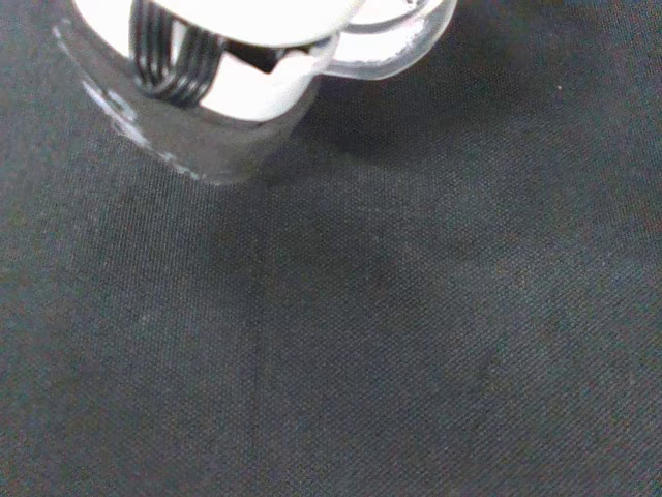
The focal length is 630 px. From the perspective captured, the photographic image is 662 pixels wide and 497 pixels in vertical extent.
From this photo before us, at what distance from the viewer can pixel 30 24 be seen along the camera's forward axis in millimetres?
155

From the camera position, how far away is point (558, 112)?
145mm

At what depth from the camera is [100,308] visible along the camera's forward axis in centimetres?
12.4

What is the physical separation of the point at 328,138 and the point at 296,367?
0.053 meters

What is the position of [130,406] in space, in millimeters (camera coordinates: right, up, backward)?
(-37, -29, -116)

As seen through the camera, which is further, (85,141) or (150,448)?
(85,141)

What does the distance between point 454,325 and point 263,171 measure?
52 millimetres

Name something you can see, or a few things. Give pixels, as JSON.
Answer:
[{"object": "weighing funnel", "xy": [403, 57]}]

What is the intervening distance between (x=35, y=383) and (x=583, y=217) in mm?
114

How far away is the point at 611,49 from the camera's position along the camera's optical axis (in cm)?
15.4

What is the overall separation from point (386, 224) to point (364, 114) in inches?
1.12

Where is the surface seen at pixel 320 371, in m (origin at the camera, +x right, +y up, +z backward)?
(-0.003, -0.023, -0.119)

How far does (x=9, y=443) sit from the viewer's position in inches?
4.52

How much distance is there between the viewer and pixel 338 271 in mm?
128

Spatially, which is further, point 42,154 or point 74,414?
point 42,154

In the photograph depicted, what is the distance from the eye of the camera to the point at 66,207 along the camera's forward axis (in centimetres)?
13.4

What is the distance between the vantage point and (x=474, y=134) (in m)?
0.143
